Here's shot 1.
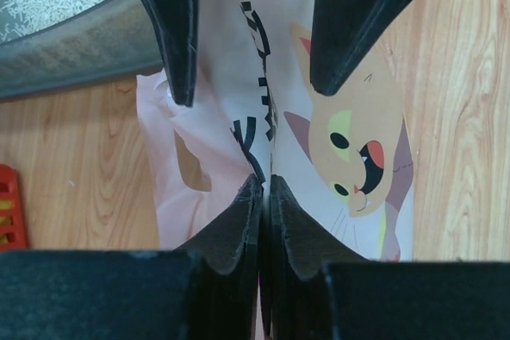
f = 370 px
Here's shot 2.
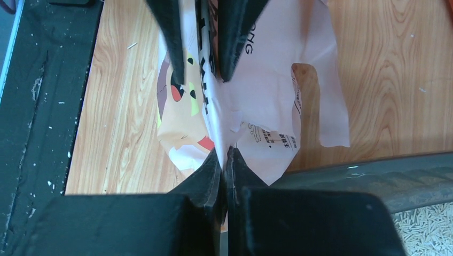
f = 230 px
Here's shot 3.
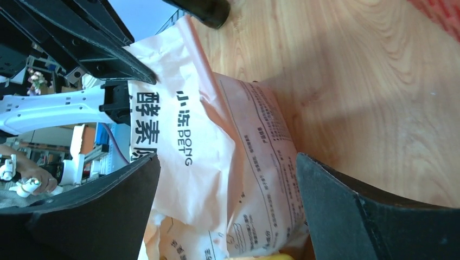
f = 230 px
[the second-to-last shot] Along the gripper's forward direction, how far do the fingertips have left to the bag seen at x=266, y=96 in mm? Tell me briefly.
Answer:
About 41 mm, forward only.
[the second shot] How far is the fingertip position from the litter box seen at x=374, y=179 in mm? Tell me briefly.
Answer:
Approximately 129 mm.
